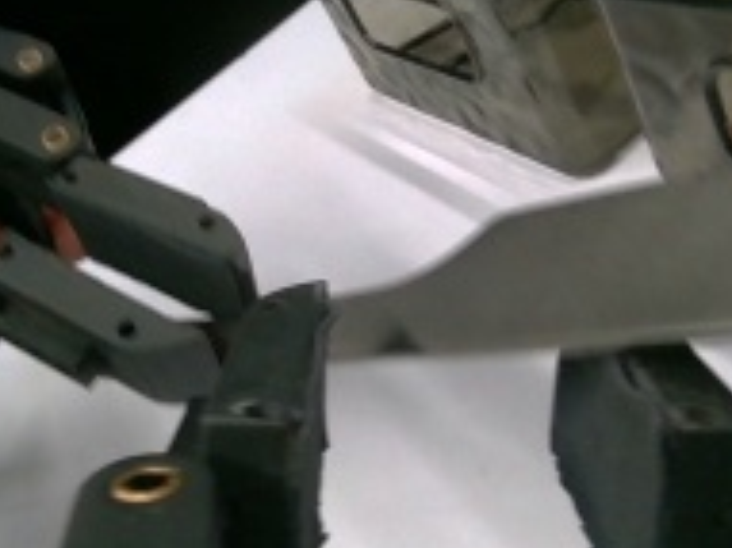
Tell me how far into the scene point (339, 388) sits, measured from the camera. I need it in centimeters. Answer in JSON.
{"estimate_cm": 25.4}

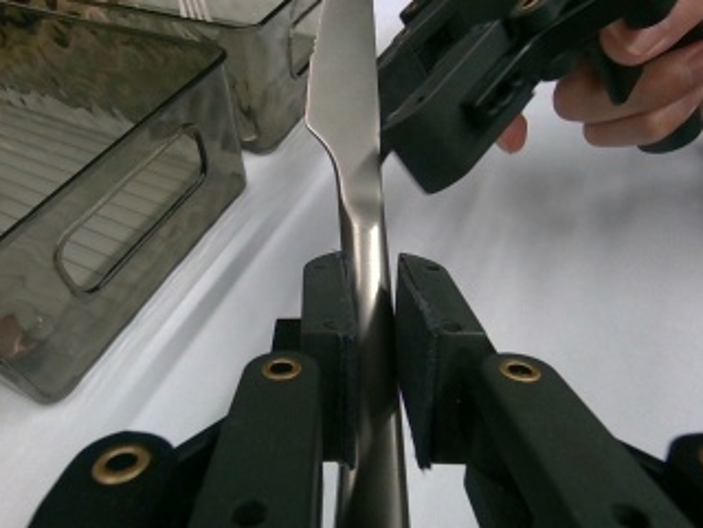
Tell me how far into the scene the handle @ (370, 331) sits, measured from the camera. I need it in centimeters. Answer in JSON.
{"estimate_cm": 9.6}

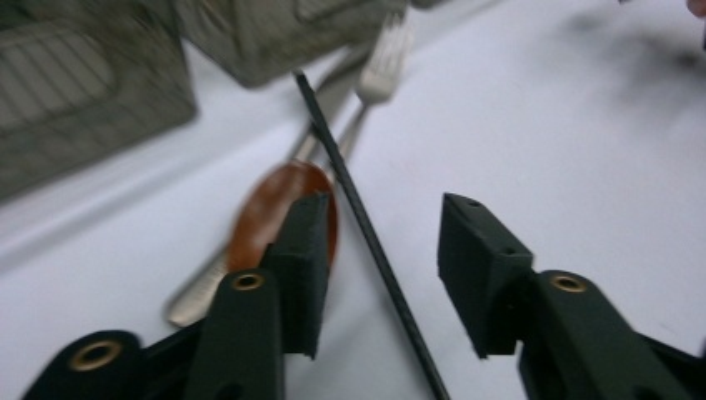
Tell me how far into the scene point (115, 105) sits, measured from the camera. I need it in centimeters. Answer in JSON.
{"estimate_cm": 15.7}

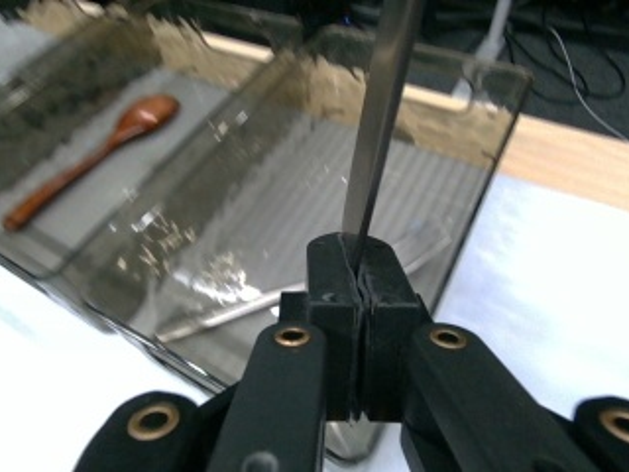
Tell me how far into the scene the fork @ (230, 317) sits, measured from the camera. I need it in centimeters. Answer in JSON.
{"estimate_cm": 27.0}

